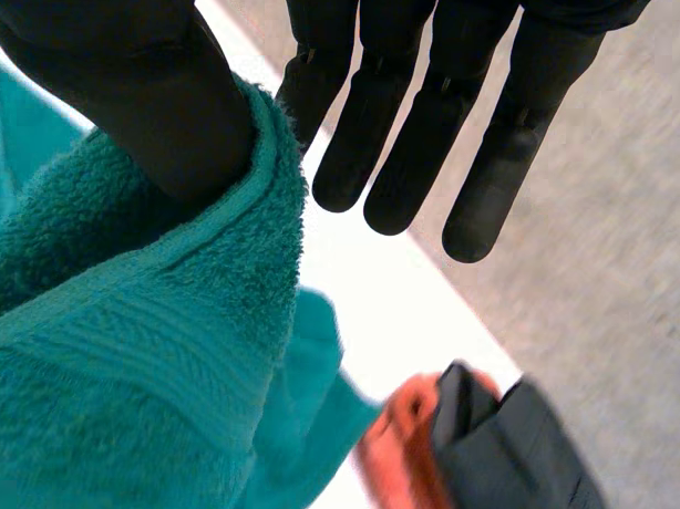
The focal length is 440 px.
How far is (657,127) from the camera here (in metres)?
0.518

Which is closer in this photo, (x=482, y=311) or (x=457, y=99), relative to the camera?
(x=457, y=99)

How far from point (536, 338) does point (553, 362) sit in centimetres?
4.5

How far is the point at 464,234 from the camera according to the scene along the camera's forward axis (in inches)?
4.69

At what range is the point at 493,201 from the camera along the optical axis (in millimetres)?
118

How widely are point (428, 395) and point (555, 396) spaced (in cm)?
42.1

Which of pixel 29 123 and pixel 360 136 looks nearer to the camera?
pixel 360 136

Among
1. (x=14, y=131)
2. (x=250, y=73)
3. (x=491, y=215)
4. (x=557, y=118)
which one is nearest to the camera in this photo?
(x=491, y=215)

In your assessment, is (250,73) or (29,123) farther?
(250,73)

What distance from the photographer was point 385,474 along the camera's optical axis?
0.337m

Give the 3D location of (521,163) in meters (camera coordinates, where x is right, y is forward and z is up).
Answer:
(0.049, 0.119, 0.025)

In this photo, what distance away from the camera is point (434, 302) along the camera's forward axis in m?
0.631

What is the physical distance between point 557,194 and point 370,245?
10.34 inches

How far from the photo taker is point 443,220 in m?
0.681

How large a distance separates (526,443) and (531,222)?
37.3 centimetres

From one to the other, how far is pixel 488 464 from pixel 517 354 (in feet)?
1.420

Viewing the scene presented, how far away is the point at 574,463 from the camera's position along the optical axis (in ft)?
1.313

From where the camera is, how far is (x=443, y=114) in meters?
0.128

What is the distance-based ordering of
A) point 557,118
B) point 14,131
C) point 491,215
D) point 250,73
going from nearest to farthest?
point 491,215, point 14,131, point 557,118, point 250,73

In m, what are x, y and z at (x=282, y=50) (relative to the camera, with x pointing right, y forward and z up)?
(-0.096, 0.721, 0.343)

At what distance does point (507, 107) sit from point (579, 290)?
58.5 cm

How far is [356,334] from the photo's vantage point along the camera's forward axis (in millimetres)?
458

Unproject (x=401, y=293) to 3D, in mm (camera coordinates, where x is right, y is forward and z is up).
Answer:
(80, 576, -51)
